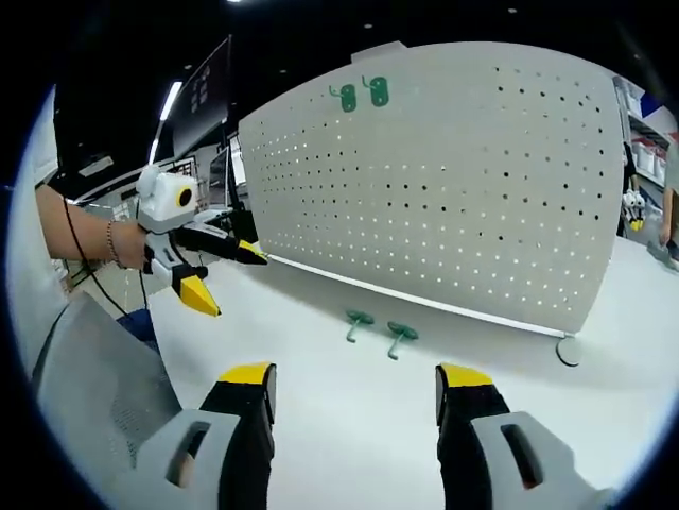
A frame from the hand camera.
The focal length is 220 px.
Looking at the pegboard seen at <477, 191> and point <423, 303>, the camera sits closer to the pegboard seen at <477, 191>.
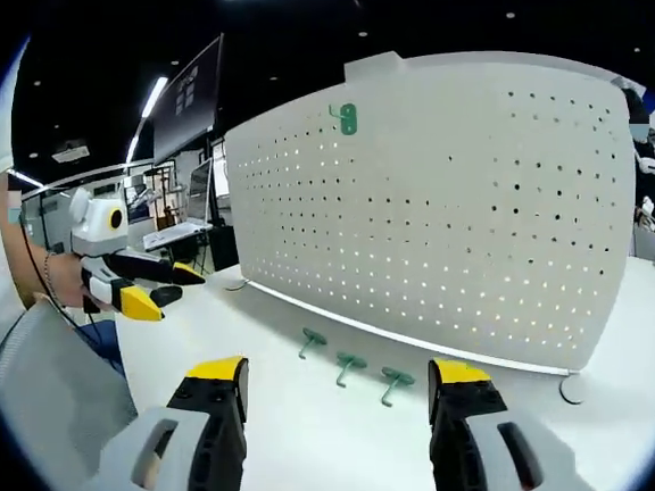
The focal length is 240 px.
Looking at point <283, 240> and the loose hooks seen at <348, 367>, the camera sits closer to the loose hooks seen at <348, 367>.
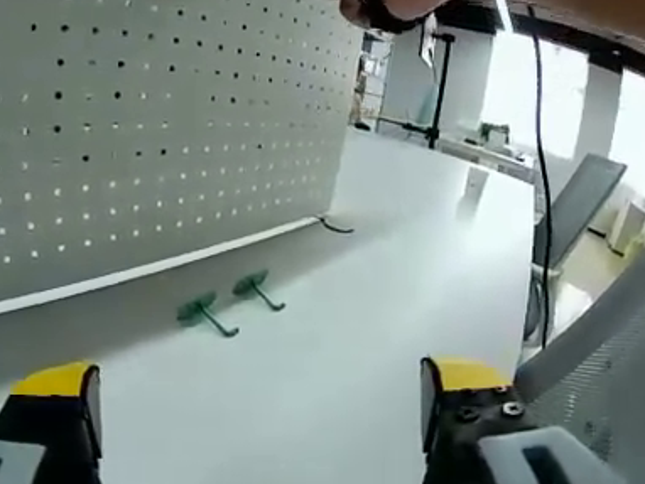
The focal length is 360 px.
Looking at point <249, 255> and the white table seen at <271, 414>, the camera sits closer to the white table seen at <271, 414>.
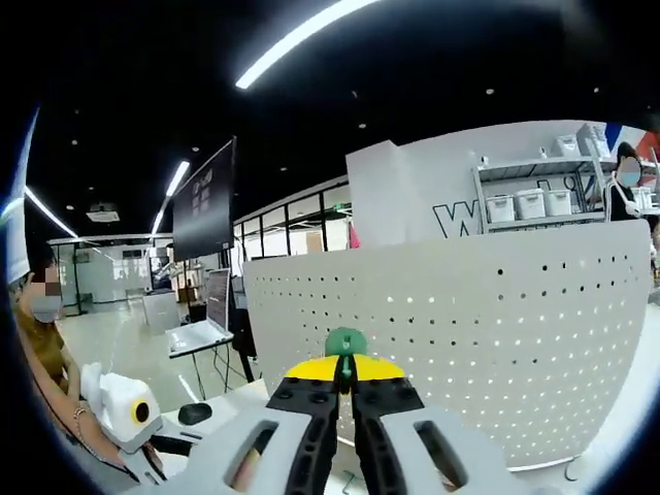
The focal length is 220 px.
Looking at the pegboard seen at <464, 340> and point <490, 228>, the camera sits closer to the pegboard seen at <464, 340>.
